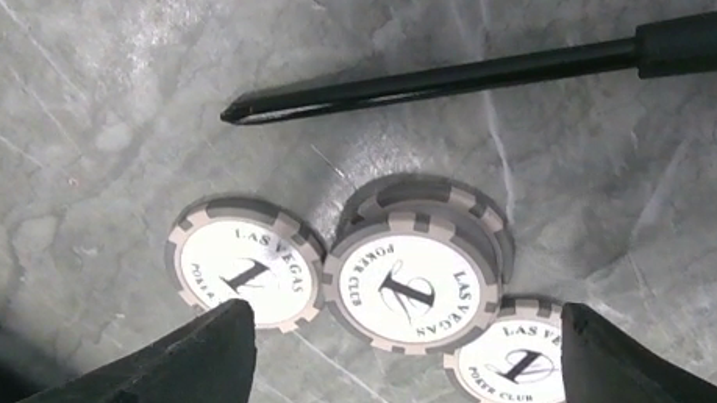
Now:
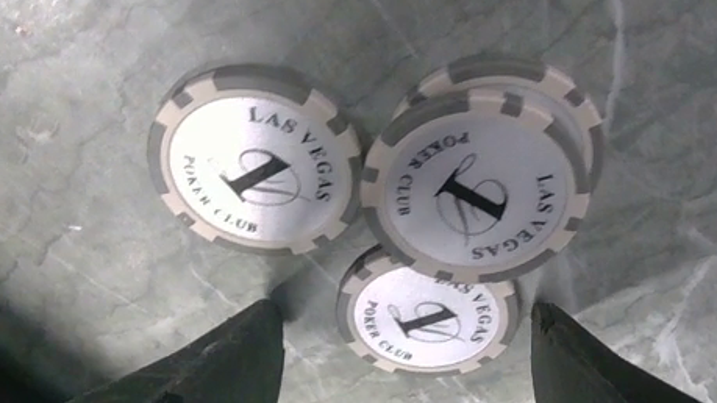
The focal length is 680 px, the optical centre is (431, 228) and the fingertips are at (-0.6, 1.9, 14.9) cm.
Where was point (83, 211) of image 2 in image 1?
[125, 303]
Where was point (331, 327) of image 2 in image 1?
[323, 388]
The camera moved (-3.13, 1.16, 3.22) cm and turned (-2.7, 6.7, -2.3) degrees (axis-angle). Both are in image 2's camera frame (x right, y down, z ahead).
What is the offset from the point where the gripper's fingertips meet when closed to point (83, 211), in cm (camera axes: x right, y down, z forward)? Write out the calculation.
Match in image 1: (125, 303)
Lens distortion: small
With the camera's turn undone = (125, 303) rotated by (2.7, -6.7, 2.3) degrees = (23, 260)
Disparity in x = 23 - 83 = -60 px
Pixels from centre = 23 - 431 = -408 px
Depth = (focal length × move right - pixels from centre × move ahead) / disparity = (680 × (-3.13) - (-408) × 3.22) / (-60) = (-2128.4 - (-1313.76)) / (-60) = -814.64 / (-60) = 13.6 cm
Right of the camera = (x - centre x) × depth / focal length = (83 - 431) × 13.6 / 680 = -7.0 cm
Down from the camera = (y - centre y) × depth / focal length = (211 - 228) × 13.6 / 680 = -0.3 cm
From the fingertips = (right, down, depth) - fingertips = (-7.0, -0.3, 13.6) - (-0.6, 1.9, 14.9) = (-6.4, -2.2, -1.3) cm
Would the fingertips close on that exact spot? no
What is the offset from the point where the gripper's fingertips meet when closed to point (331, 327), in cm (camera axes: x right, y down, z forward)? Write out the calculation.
Match in image 1: (323, 388)
Lens distortion: small
With the camera's turn undone = (323, 388) rotated by (2.7, -6.7, 2.3) degrees = (235, 352)
Disparity in x = 235 - 331 = -96 px
Pixels from centre = 235 - 431 = -196 px
Depth = (focal length × move right - pixels from centre × move ahead) / disparity = (680 × (-3.13) - (-196) × 3.22) / (-96) = (-2128.4 - (-631.12)) / (-96) = -1497.28 / (-96) = 15.6 cm
Right of the camera = (x - centre x) × depth / focal length = (331 - 431) × 15.6 / 680 = -2.3 cm
Down from the camera = (y - centre y) × depth / focal length = (327 - 228) × 15.6 / 680 = 2.3 cm
From the fingertips = (right, down, depth) - fingertips = (-2.3, 2.3, 15.6) - (-0.6, 1.9, 14.9) = (-1.7, 0.4, 0.7) cm
Would the fingertips close on that exact spot? yes
